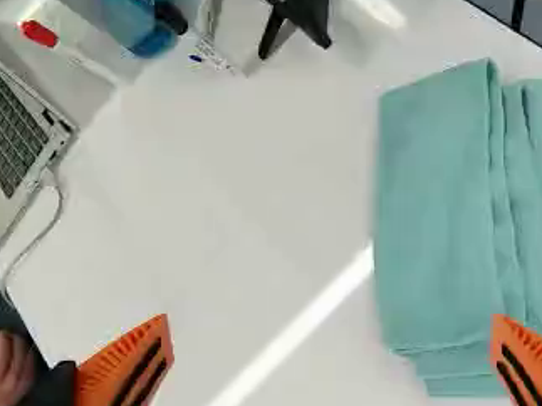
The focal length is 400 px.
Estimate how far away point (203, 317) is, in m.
0.418
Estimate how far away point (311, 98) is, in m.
0.402
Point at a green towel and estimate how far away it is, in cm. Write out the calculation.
Location: (467, 254)
Edge pixels: (446, 70), (486, 395)
Span in the image = √((486 - 446)² + (395 - 70)²) = 327 px
Physical span ≈ 25.7 cm
Distance = focal length · physical span / span in the image = 400 · 25.7 / 327 = 31.4 cm
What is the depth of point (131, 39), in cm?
44.7
